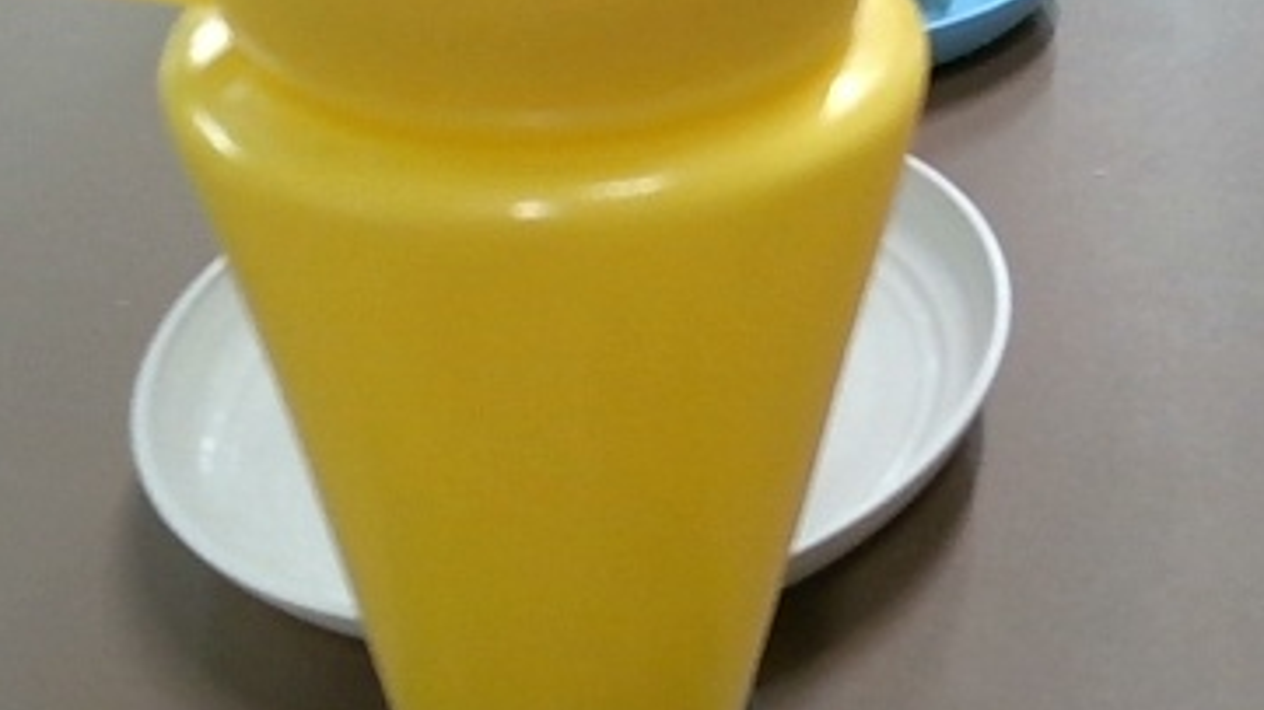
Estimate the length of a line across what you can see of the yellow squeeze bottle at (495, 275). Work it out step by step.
True size ≈ 4.1 cm
Edge pixels: (263, 333), (895, 177)
Apparent size = √((895 − 263)² + (333 − 177)²) = 651 px
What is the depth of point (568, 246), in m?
0.075
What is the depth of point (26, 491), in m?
0.317
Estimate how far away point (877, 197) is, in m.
0.086
